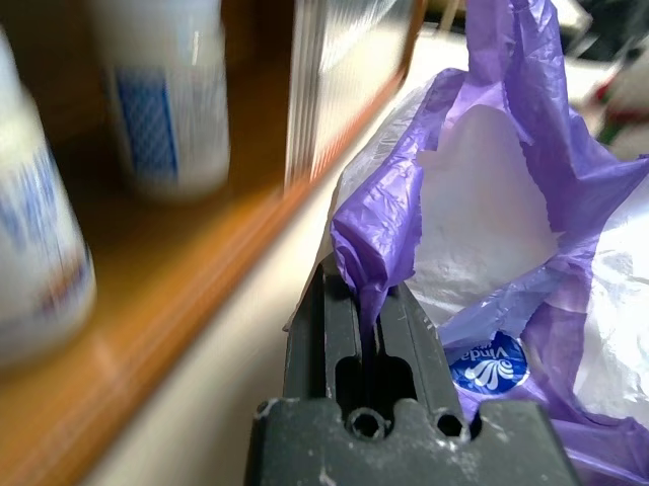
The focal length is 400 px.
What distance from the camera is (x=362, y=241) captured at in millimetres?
80

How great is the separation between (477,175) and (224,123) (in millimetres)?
143

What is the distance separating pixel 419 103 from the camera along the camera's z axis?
0.432ft

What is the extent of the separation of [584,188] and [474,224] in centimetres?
3.5

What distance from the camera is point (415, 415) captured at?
6.2 centimetres

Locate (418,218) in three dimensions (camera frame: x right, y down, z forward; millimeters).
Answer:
(22, -6, 93)

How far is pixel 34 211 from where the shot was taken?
127mm

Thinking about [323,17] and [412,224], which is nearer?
[412,224]

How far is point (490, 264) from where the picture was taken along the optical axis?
0.453 ft

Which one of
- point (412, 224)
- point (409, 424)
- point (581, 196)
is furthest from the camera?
point (581, 196)

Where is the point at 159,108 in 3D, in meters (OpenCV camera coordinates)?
(-0.078, -0.064, 0.191)

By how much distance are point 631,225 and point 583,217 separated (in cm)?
1.9

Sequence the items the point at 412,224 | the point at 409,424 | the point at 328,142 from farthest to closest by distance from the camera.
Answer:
the point at 328,142 > the point at 412,224 > the point at 409,424

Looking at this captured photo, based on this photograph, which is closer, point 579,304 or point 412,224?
point 412,224

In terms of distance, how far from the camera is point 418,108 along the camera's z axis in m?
0.13

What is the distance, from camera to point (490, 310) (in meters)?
0.14

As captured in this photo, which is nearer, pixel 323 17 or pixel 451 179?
pixel 451 179

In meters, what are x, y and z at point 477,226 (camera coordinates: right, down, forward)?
(0.053, -0.006, 0.139)

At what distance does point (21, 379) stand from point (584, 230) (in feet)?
0.66

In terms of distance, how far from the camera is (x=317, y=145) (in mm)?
239

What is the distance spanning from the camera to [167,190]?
0.717 feet
